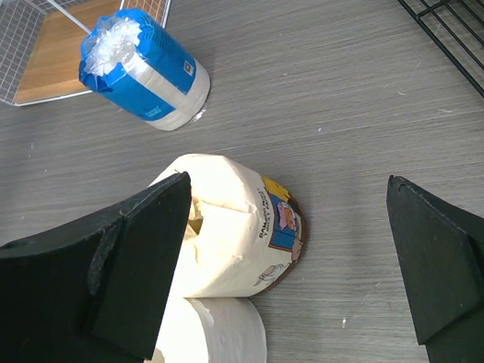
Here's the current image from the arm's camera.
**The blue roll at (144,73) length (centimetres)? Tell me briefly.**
Around 15.5 cm, longest side.

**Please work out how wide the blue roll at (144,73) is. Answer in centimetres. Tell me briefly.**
Maybe 9.9 cm.

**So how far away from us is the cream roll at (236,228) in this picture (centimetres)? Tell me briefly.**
Depth: 26.6 cm.

